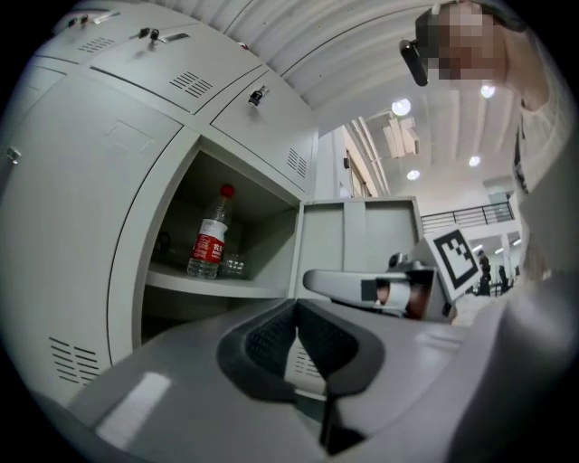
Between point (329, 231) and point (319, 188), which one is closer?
point (329, 231)

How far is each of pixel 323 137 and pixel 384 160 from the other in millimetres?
4480

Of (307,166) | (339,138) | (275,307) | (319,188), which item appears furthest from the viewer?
(339,138)

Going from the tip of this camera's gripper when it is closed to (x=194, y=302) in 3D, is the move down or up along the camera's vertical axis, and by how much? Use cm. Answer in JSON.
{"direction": "down", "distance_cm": 21.6}

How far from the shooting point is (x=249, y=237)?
21.26 inches

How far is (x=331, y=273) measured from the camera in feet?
0.359

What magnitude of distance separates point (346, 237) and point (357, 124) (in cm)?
471.7

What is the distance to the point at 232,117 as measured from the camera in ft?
0.666

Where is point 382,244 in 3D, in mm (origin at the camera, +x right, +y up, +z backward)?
(173, -25, -232)

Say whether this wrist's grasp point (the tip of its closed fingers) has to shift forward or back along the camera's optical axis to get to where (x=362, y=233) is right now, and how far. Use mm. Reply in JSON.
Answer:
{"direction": "forward", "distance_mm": 134}

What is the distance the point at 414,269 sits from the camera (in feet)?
0.296

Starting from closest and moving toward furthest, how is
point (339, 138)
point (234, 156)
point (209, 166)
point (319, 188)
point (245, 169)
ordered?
1. point (234, 156)
2. point (245, 169)
3. point (209, 166)
4. point (319, 188)
5. point (339, 138)

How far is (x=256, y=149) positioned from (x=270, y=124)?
10.6 centimetres

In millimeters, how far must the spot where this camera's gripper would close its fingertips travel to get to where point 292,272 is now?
162

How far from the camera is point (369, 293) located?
0.094 meters

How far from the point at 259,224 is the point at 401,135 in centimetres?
600.1

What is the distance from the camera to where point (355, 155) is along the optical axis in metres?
3.997

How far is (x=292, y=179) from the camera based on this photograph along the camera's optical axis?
30.8 cm

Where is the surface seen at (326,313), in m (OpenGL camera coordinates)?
(0.022, -0.052, -0.078)

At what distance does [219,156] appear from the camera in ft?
0.657

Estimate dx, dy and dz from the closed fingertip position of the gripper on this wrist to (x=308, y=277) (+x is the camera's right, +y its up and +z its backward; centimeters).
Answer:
(0.7, 1.3, -0.7)

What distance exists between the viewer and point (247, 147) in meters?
0.224

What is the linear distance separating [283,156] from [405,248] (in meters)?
0.322

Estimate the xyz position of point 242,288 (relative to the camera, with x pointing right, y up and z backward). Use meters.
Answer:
(-0.095, -0.109, -0.243)

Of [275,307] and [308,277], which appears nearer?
[275,307]

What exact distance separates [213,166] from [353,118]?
1510mm

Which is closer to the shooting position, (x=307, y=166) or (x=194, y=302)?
(x=307, y=166)
